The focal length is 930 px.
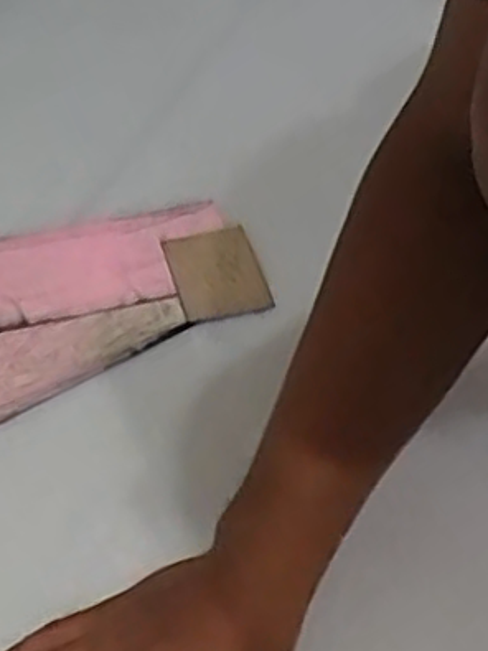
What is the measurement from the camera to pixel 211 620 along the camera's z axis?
40.4 centimetres

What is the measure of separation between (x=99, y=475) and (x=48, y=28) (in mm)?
486

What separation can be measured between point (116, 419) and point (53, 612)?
119 millimetres

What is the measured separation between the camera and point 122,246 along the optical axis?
0.605 m

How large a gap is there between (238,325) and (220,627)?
0.218 meters

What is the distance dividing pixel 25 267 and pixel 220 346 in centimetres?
13.5

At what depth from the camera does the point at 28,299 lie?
57.1 centimetres

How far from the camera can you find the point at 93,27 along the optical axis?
0.847 metres

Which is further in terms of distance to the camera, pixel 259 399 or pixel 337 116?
pixel 337 116

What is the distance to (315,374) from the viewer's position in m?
0.438

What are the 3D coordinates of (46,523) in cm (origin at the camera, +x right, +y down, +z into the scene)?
(-10.4, 10.4, 48.0)

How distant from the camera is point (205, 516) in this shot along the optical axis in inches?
19.31

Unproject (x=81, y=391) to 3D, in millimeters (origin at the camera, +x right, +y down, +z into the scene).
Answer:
(-95, 39, 536)

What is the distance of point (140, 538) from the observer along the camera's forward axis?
0.481 meters

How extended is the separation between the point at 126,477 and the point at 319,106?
1.103 feet

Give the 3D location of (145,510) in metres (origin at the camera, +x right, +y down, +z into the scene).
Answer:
(-0.053, 0.100, 0.493)

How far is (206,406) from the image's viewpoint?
53.8cm

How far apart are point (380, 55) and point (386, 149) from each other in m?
0.325

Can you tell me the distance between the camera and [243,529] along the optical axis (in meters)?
0.431
